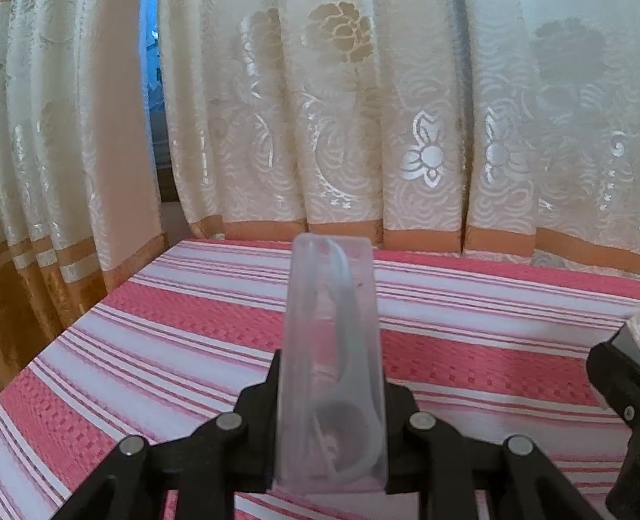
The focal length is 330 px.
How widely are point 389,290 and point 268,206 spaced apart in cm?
19.3

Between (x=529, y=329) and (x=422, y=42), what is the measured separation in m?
0.28

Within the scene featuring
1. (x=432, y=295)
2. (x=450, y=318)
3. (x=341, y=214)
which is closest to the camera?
(x=450, y=318)

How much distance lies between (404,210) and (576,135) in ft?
0.77

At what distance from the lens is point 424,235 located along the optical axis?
1.198 feet

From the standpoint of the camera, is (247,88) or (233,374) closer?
(233,374)

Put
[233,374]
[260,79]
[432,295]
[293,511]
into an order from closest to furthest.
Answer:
[293,511]
[233,374]
[432,295]
[260,79]

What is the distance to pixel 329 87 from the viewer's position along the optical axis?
32.2 centimetres

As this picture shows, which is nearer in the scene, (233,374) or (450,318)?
(233,374)

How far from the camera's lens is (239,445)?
0.221 ft

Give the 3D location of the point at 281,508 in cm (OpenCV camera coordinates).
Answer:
(-2.1, 12.5, 12.9)

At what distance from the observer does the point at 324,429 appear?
6.4 centimetres

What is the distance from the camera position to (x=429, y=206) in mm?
346

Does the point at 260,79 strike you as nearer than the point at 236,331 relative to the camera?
No

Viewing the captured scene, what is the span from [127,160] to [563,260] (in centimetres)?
56.8

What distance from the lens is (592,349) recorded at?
0.306ft

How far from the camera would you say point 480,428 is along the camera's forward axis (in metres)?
0.16

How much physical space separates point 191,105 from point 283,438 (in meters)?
0.43

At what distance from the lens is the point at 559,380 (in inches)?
7.12

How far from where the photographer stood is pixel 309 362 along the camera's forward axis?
0.07 m

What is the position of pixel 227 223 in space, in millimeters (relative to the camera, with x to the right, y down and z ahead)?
(-129, -52, 441)

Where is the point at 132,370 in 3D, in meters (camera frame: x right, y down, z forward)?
(-0.153, 0.088, 0.221)

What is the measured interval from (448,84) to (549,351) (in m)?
0.26
